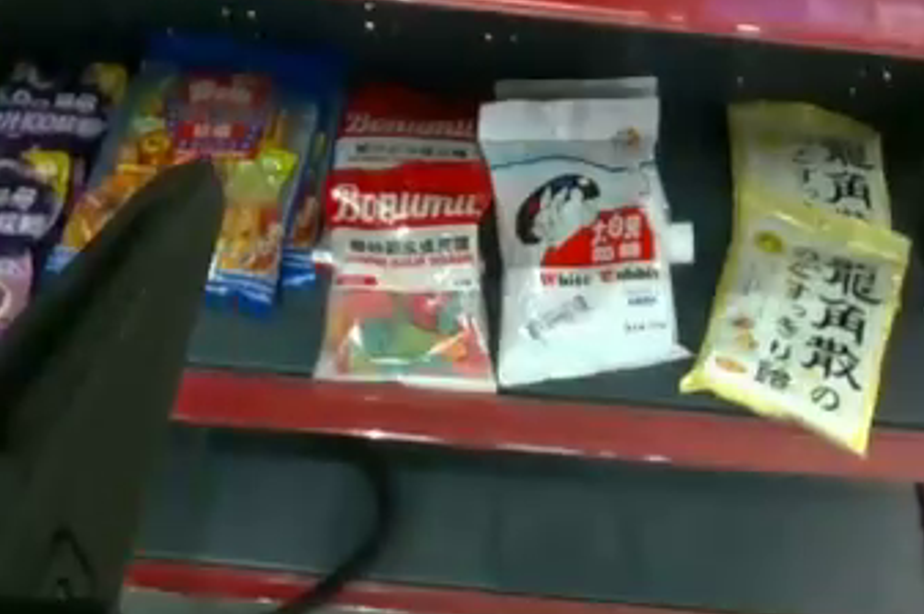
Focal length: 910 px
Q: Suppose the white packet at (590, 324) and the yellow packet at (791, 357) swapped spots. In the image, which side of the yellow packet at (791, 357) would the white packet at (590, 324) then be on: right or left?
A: right
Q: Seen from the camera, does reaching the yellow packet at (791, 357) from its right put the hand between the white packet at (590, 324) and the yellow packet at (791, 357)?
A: no
